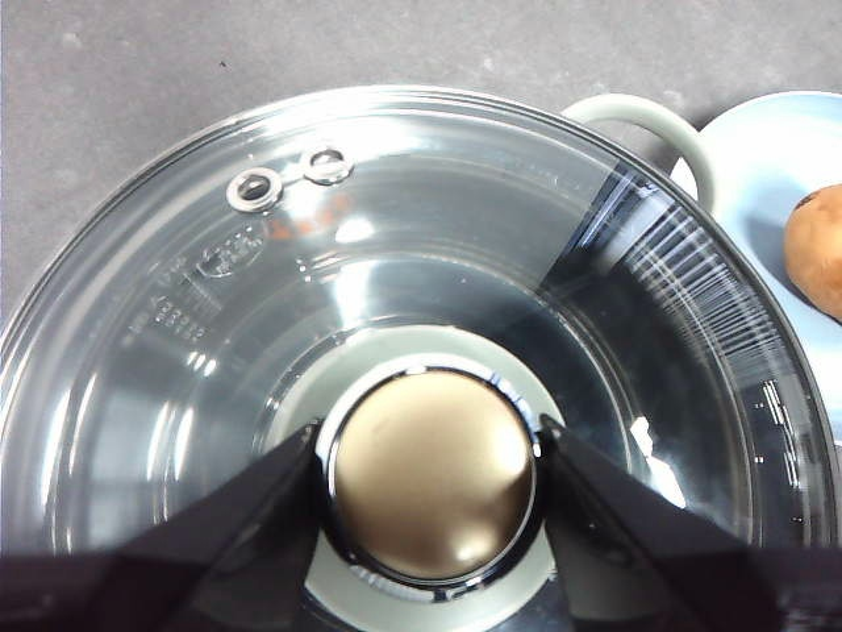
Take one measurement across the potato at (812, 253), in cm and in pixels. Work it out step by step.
Real size ≈ 5.8 cm
Endpoints: (812, 192), (812, 303)
Size in the image = 303 − 192 = 111 px
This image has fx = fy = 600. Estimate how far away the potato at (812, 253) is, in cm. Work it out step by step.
Depth = focal length × real size ÷ size in the image = 600 × 5.8 ÷ 111 = 31.4 cm
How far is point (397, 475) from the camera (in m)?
0.12
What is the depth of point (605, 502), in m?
0.10
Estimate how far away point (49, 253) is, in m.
0.33
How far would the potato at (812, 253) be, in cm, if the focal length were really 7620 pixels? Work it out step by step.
Depth = focal length × real size ÷ size in the image = 7620 × 5.8 ÷ 111 = 398.2 cm
